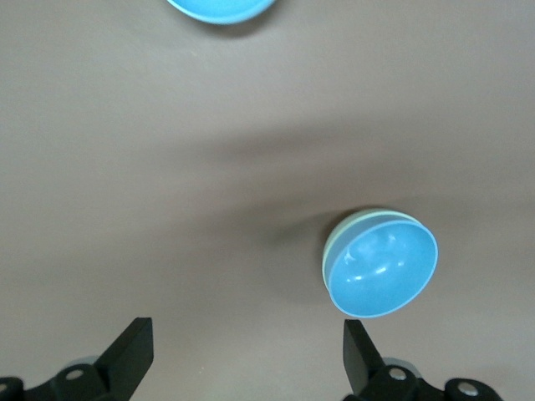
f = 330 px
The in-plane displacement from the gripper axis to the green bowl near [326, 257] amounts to 8 cm right and 2 cm down.
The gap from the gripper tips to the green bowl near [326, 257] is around 23 cm.
